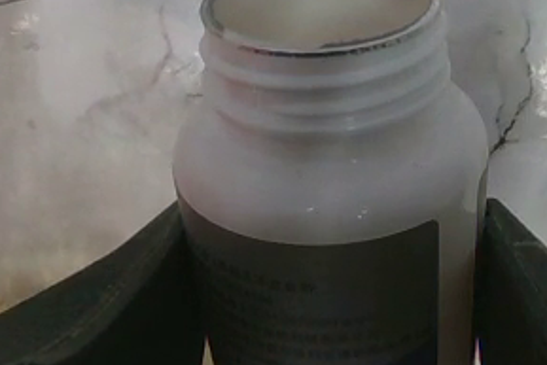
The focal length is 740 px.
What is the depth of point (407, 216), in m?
0.10
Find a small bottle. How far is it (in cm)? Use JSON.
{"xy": [332, 144], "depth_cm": 10.0}
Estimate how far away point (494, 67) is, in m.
0.16
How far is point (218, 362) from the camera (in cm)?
12.5
